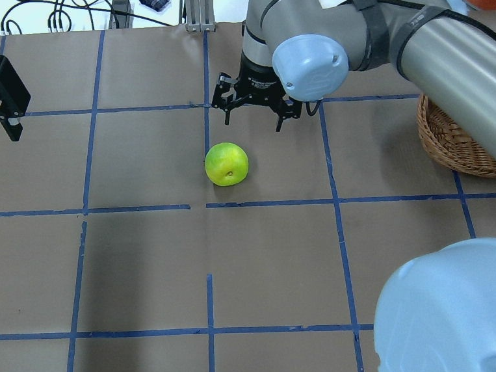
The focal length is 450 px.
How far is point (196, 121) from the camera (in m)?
0.965
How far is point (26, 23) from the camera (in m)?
1.220
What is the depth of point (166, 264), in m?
0.838
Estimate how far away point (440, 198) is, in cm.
86.5
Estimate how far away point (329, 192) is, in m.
0.882
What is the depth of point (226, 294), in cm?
80.5
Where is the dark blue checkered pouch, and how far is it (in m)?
(154, 0), 1.210 m
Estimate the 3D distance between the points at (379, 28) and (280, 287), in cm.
45.6
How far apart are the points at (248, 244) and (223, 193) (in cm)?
11.8
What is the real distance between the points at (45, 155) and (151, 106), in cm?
24.6
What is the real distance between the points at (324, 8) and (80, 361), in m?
0.649
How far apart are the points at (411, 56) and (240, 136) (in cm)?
48.3
